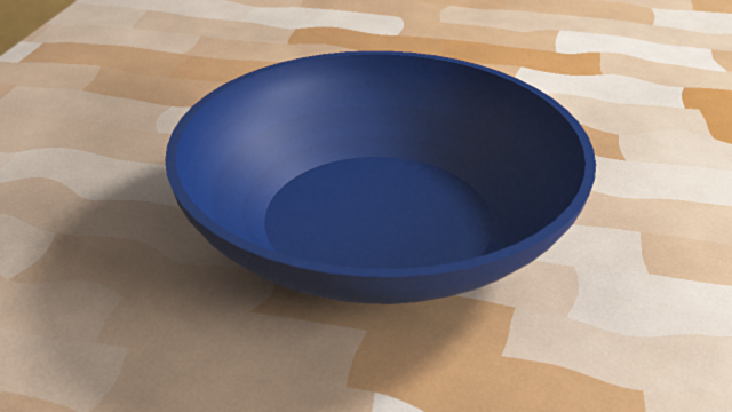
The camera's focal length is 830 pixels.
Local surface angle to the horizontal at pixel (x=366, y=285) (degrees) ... 76
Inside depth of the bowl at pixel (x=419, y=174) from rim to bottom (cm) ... 2.9
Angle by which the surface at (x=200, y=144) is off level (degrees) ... 61
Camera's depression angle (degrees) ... 35
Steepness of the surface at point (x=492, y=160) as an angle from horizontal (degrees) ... 38
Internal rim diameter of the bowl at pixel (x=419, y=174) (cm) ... 12.5
